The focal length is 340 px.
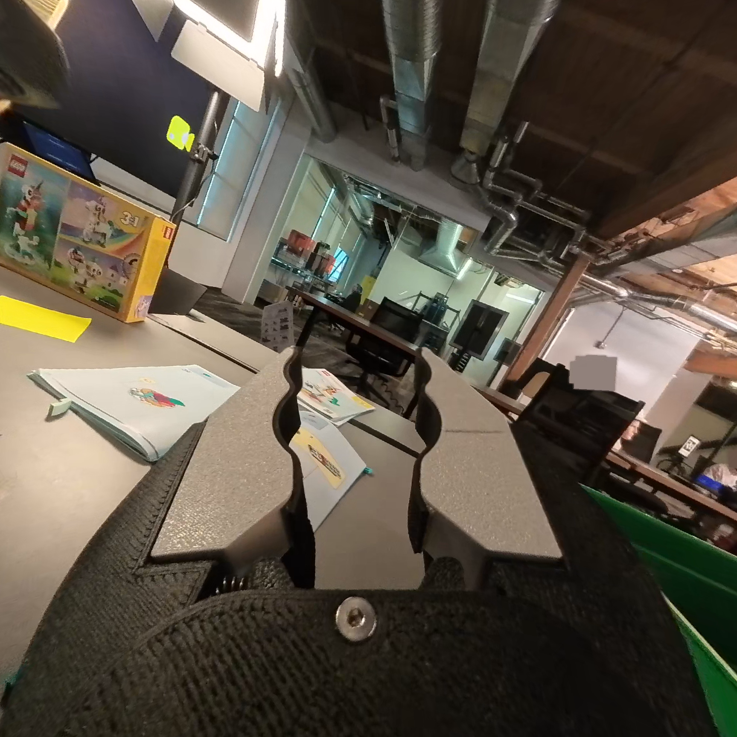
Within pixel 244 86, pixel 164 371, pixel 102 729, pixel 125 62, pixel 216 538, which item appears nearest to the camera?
pixel 102 729

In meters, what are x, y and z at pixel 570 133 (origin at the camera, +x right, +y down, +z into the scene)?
(1.992, -2.308, 3.560)

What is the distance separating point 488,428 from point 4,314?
44.7cm

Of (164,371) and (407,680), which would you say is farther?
(164,371)

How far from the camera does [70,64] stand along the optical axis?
1362 mm

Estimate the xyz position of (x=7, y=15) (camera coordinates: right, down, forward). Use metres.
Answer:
(-0.110, -0.107, 0.106)

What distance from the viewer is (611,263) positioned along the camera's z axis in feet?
14.970

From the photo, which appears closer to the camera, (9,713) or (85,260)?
(9,713)

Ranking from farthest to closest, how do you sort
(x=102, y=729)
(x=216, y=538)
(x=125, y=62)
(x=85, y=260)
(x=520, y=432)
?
1. (x=125, y=62)
2. (x=85, y=260)
3. (x=520, y=432)
4. (x=216, y=538)
5. (x=102, y=729)

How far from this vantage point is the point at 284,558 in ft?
0.632

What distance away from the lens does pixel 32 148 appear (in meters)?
1.274

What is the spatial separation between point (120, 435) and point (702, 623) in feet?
1.511

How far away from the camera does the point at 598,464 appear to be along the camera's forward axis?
1.834 metres

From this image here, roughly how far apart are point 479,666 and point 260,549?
0.137ft

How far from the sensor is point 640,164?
352.3 centimetres

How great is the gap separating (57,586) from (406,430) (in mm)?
488

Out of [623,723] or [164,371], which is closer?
[623,723]

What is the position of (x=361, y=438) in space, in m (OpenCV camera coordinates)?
(-0.010, 0.094, 0.447)

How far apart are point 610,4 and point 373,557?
3604mm

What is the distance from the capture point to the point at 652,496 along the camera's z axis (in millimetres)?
2852

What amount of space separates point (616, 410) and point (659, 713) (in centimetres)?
208.4

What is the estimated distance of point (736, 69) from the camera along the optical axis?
2335 mm

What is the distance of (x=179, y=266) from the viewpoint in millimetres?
4404
